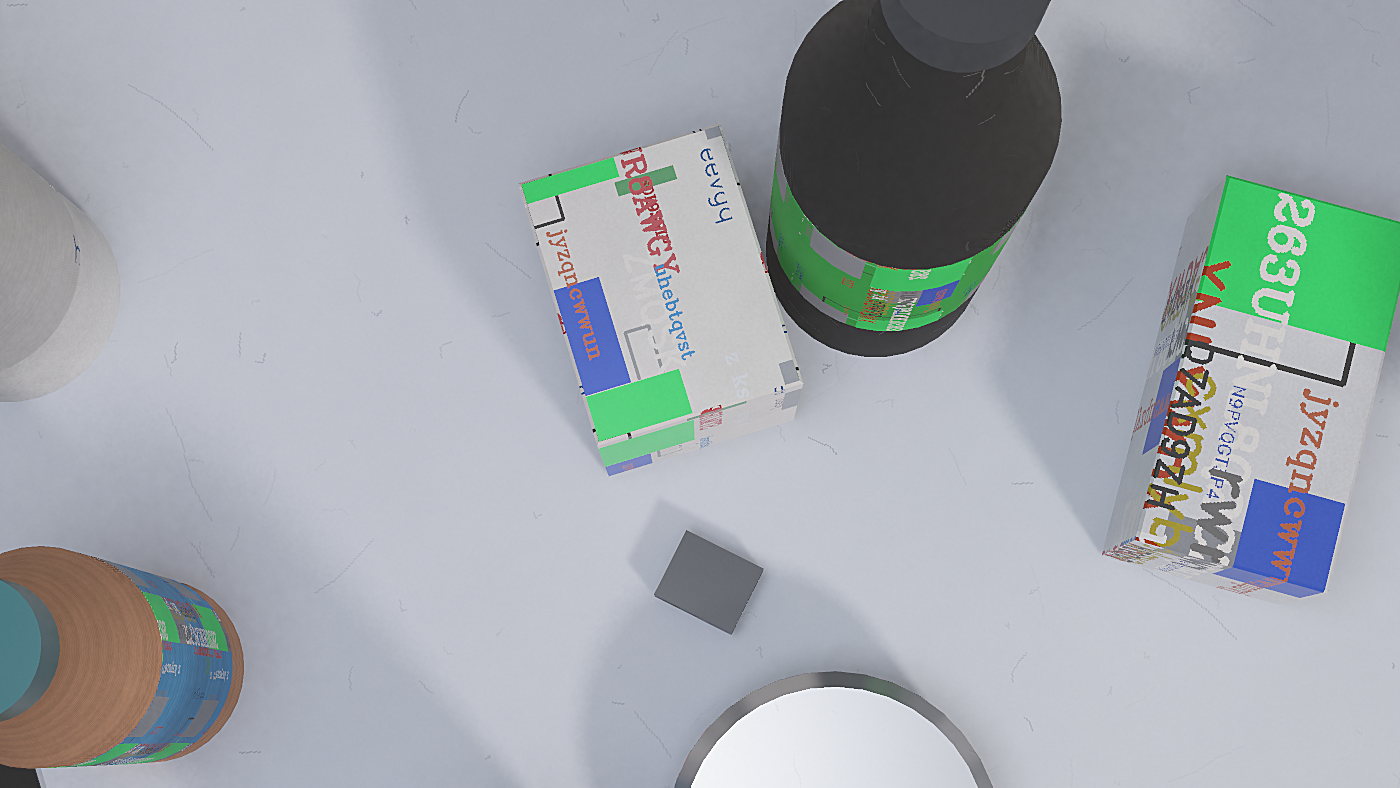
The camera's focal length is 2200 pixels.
The block at <708, 582> sits 0.58 metres from the camera.
In terms of distance to the camera, between the bottle at <906, 164> and the box at <1259, 393> the larger belongs to the box.
Measured point to point, point <726, 358> and the bottle at <906, 164> are 0.11 metres apart.
Point <1048, 157> has a depth from the camera of 0.47 metres.
Looking through the camera, point <772, 267> is about 0.59 metres away.
